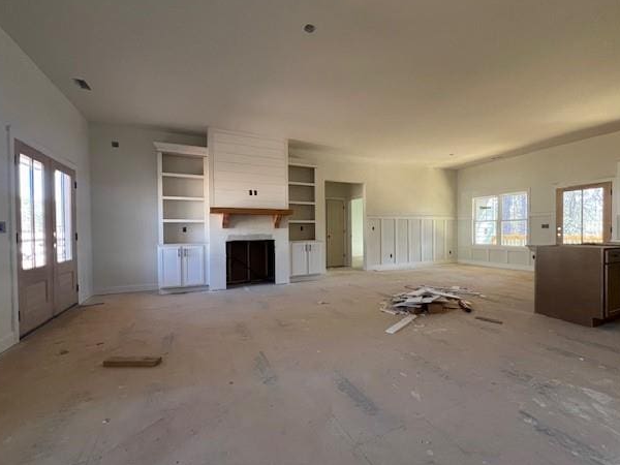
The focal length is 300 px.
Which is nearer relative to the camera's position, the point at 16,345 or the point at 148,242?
the point at 16,345

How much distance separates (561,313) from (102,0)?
5700mm

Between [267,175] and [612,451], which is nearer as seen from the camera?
[612,451]

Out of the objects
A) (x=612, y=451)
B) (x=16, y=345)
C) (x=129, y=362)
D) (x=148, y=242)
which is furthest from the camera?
(x=148, y=242)

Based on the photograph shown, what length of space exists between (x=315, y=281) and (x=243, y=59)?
14.8 ft

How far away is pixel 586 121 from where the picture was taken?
5339 mm

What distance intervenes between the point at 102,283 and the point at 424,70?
614cm

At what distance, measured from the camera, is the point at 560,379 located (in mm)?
2166

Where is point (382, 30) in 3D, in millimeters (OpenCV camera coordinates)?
(703, -1939, 2911)

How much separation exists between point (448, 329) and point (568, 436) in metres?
1.77

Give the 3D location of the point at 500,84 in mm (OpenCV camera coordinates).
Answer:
(2528, -1962, 3963)

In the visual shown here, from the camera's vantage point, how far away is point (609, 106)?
4703mm

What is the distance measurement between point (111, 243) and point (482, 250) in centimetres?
933

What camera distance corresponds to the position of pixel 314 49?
323cm

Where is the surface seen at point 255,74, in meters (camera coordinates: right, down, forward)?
(-0.67, -1.95, 3.79)

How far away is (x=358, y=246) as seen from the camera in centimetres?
927

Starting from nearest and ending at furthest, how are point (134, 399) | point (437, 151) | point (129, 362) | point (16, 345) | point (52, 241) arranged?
point (134, 399), point (129, 362), point (16, 345), point (52, 241), point (437, 151)

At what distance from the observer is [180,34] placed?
119 inches

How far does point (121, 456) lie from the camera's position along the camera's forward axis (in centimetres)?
150

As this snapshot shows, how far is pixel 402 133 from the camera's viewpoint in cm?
609

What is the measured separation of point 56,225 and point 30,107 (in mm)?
1465

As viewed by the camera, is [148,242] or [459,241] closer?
[148,242]

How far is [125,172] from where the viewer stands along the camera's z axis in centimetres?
566
